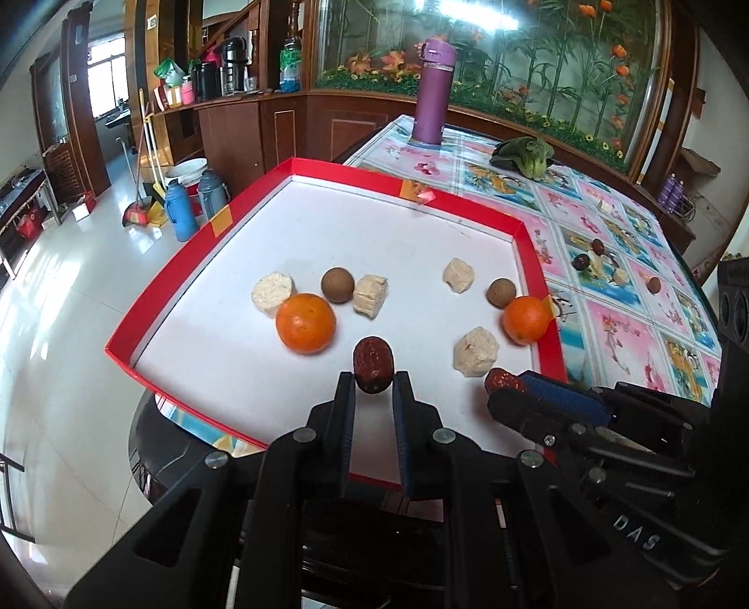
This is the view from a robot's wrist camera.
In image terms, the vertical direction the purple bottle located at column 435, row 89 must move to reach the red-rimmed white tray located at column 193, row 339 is down.
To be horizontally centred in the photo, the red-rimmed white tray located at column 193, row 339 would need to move right.
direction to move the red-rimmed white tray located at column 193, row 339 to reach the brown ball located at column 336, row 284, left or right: right
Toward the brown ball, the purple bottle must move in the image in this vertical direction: down.
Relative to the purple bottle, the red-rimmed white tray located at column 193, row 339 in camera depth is closer.
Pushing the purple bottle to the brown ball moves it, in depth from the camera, closer
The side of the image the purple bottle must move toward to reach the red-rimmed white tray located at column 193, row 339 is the left.
